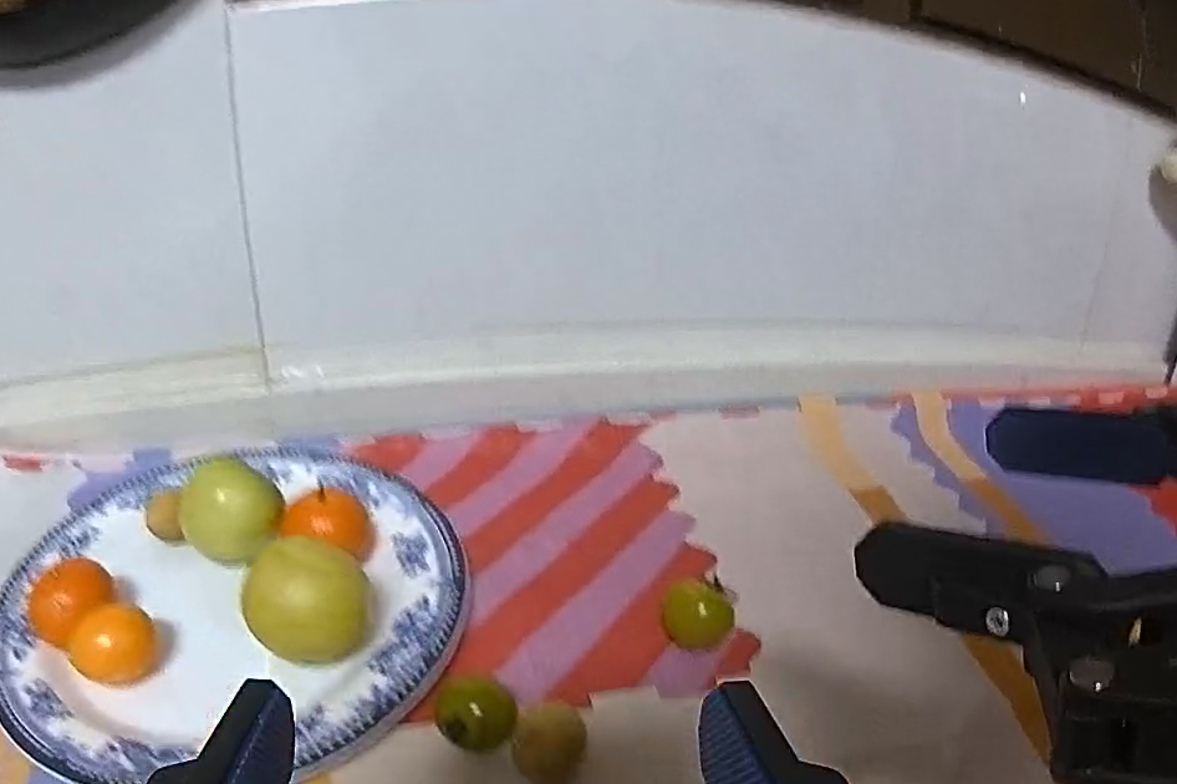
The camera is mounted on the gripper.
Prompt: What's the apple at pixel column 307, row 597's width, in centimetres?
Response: 4.9 centimetres

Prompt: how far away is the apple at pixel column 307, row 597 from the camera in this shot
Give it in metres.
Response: 0.271 metres

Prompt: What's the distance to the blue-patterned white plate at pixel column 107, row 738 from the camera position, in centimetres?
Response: 24.9 centimetres

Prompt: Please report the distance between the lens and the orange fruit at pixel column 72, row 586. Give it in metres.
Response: 0.283 metres

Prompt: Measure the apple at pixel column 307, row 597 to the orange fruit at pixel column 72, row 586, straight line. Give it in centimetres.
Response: 10.9 centimetres

